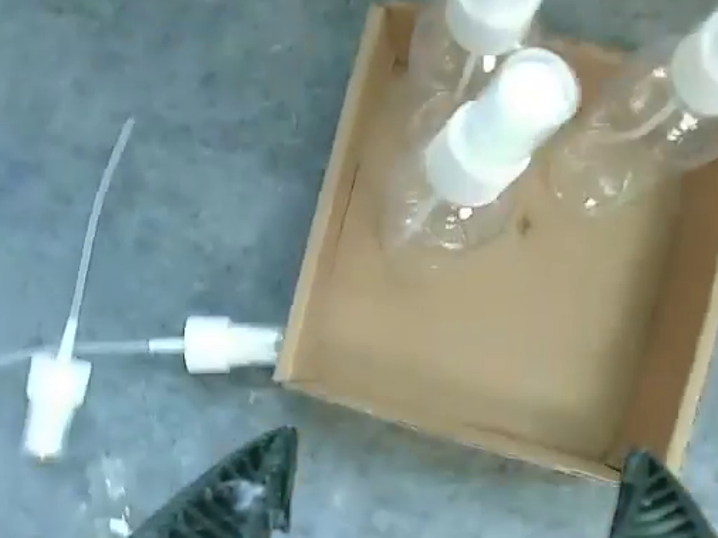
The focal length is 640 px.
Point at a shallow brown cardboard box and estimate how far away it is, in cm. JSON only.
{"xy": [555, 352], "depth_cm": 27.4}
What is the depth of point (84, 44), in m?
0.283
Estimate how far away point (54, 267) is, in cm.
28.0
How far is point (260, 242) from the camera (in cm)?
27.8
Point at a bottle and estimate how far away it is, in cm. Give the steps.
Pixel: (669, 115)
Edge pixels: (651, 49), (715, 158)
Size in pixels = sqrt((715 - 651)^2 + (158 - 49)^2) = 126 px
Physical size: about 3.8 cm
Depth = focal length * physical size / size in pixels = 640 * 3.8 / 126 = 19.3 cm
